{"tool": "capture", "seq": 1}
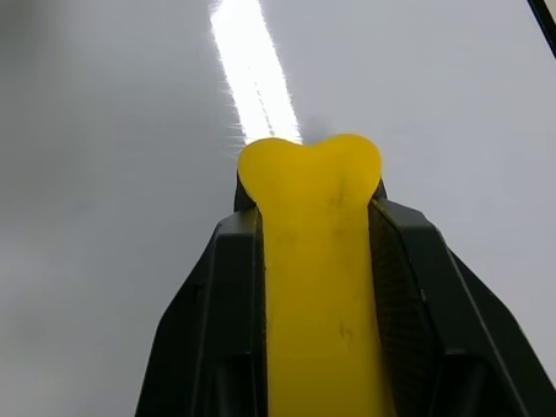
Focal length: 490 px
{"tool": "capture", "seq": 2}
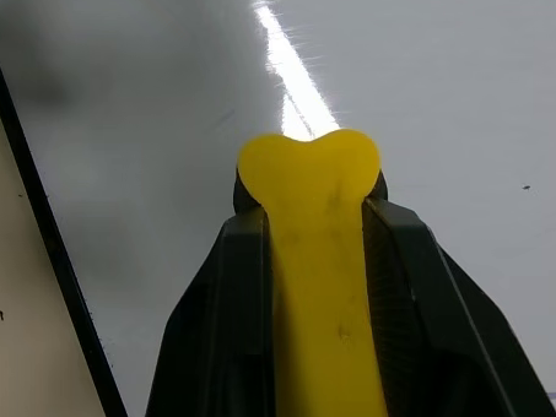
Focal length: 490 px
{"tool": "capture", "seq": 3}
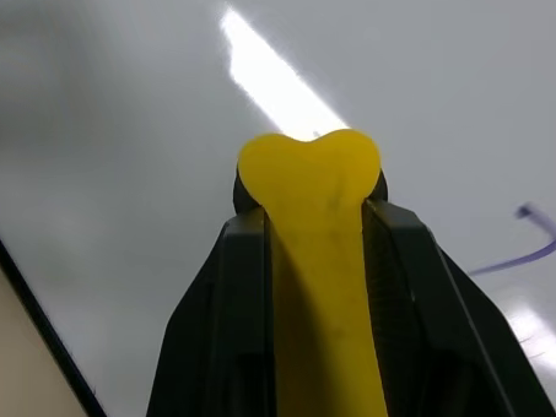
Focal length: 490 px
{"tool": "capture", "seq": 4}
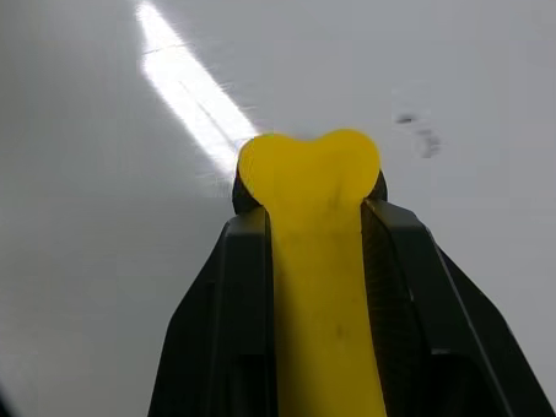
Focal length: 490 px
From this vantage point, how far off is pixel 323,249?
The depth is 9.9cm.
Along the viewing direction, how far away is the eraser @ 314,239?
About 10.0cm from the camera.
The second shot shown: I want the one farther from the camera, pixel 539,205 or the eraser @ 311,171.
Pixel 539,205 is the farther one.
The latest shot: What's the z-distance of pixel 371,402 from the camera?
That's 8.9cm.
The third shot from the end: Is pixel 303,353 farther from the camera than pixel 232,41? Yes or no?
No
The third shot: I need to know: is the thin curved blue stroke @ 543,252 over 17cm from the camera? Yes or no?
No
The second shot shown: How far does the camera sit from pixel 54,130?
13.6cm.
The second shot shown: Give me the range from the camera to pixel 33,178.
Looks like 13.4cm.
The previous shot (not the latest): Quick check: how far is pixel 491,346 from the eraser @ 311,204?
roughly 4.6cm
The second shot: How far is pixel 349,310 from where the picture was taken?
It's roughly 9.2cm from the lens.
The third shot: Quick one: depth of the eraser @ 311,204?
It's roughly 10.1cm from the lens.
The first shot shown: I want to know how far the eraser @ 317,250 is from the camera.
Close to 9.3cm.
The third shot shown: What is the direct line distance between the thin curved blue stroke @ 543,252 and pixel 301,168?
Around 7.4cm, point to point.
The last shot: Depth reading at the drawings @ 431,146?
About 14.3cm from the camera.
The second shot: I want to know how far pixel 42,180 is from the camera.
It's 13.4cm away.
